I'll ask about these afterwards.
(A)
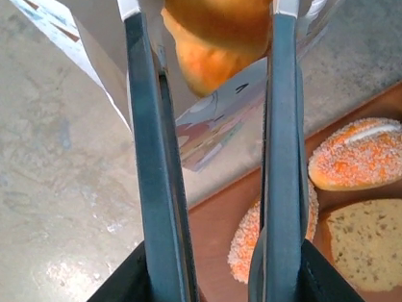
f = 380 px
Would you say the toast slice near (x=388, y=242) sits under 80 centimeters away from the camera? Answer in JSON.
{"answer": true}
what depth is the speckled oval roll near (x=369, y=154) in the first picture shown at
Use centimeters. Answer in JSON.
{"answer_cm": 32.9}
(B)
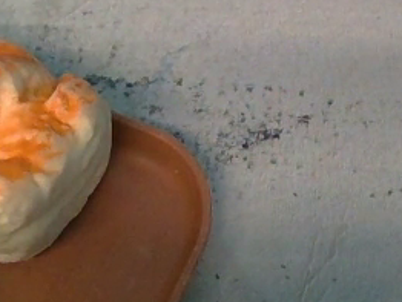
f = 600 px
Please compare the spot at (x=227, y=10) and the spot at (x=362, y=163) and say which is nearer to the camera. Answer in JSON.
{"answer": "spot at (x=362, y=163)"}
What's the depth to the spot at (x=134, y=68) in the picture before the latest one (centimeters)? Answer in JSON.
{"answer_cm": 10.0}
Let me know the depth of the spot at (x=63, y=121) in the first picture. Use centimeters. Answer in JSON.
{"answer_cm": 40.8}
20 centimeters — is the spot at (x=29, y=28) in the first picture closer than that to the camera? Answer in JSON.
{"answer": false}
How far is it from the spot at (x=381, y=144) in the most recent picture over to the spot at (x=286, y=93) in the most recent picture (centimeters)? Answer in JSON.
{"answer_cm": 4.2}
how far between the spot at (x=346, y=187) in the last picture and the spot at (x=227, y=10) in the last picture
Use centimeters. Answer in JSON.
{"answer_cm": 9.9}
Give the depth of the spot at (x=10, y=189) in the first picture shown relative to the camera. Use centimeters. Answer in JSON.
{"answer_cm": 40.5}
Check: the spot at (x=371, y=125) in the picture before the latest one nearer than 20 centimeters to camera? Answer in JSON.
{"answer": false}
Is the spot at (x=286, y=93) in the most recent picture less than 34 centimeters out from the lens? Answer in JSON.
{"answer": true}
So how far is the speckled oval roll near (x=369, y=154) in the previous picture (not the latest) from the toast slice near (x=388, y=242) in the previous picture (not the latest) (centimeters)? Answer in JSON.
{"answer_cm": 8.7}
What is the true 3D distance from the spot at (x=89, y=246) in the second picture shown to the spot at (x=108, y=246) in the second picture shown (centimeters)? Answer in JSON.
{"answer_cm": 0.5}
